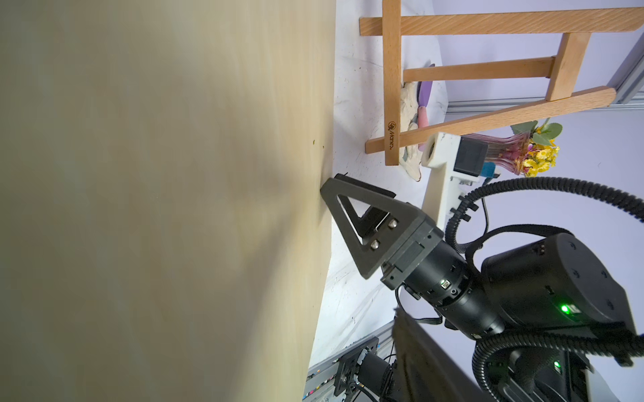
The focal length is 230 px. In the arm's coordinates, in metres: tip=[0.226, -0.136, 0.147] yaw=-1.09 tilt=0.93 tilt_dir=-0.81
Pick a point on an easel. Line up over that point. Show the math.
Easel: pixel (488, 24)
Where the gripper would land: (182, 243)
Error right in the picture: about 0.301 m
Error up in the picture: about 0.195 m
Picture right, in the arm's axes = (cos(yaw), sin(yaw)) = (cos(-1.09), sin(-1.09)) = (0.462, -0.887)
Picture up, in the arm's axes = (-sin(yaw), cos(yaw)) = (0.887, 0.462)
Move = error right * picture right + error up * picture up = 0.301 * (0.462, -0.887) + 0.195 * (0.887, 0.462) = (0.312, -0.177) m
New position = tip + move = (0.226, -0.136) + (0.312, -0.177) = (0.538, -0.313) m
Length of the move = sqrt(0.312^2 + (-0.177)^2) = 0.359 m
Lined up already (within 0.02 m)? 0.359 >= 0.02, so no
